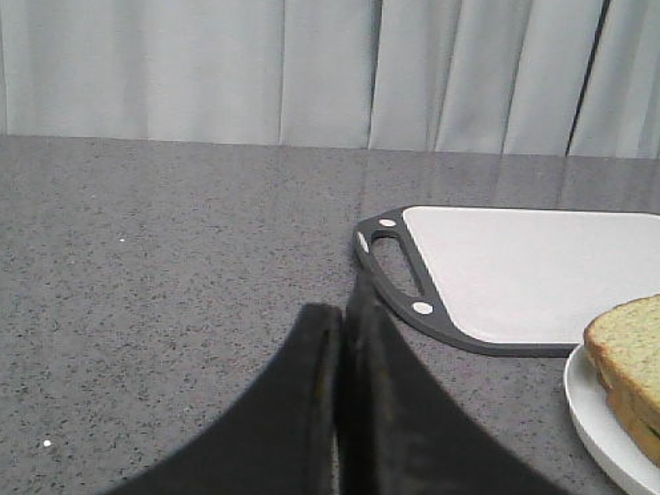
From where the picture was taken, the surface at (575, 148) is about 87.7 centimeters away.
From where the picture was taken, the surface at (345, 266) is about 54.4 centimeters away.
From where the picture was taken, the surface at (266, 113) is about 79.7 centimeters away.
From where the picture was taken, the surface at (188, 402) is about 38.4 centimeters away.
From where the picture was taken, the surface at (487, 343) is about 44.6 centimeters away.
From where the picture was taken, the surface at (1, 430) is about 35.5 centimeters away.
